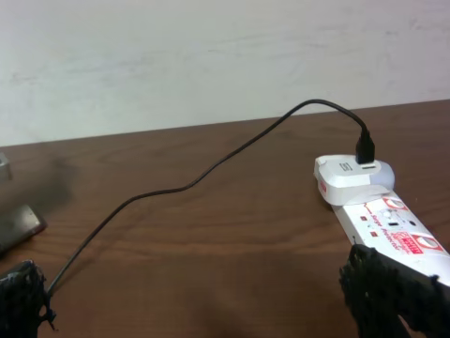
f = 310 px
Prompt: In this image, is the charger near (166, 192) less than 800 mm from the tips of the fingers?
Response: Yep

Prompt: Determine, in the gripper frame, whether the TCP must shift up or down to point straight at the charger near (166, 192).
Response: down

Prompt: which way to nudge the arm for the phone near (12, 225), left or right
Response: left

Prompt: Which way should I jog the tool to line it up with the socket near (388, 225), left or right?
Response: right

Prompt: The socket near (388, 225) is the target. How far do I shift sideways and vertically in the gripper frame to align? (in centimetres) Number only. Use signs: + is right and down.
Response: 19, 10

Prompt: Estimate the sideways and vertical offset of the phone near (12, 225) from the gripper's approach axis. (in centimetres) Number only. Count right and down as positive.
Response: -23, 17

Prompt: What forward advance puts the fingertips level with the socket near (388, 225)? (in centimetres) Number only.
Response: 16

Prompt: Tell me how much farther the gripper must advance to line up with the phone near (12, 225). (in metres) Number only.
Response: 0.27

